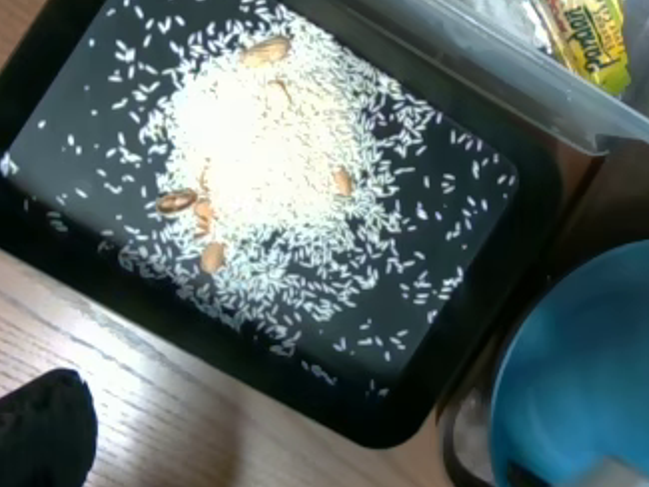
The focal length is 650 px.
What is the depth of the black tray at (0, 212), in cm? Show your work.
Actual size ≈ 29.5 cm
Edges: (29, 31), (497, 314)
Size in the image = √((497 - 29)² + (314 - 31)²) = 547 px
Distance = focal length · actual size / size in the image = 650 · 29.5 / 547 = 35.1 cm
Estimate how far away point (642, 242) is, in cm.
37.7
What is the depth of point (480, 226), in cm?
38.2
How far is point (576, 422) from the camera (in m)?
0.40
